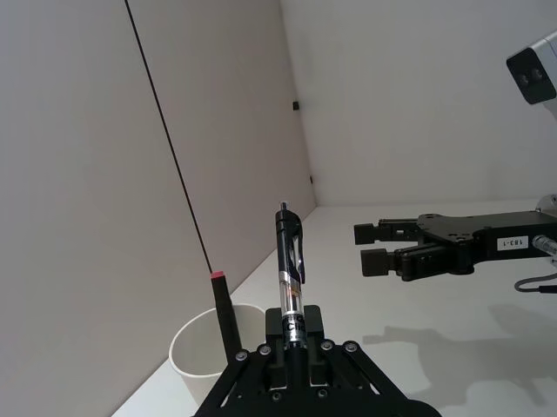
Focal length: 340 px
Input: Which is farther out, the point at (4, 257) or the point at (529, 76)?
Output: the point at (4, 257)
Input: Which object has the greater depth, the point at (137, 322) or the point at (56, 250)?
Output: the point at (137, 322)
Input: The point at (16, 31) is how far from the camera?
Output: roughly 30.2 centimeters
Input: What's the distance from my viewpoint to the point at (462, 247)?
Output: roughly 23.5 centimeters
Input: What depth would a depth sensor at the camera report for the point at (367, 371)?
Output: roughly 13.2 centimeters
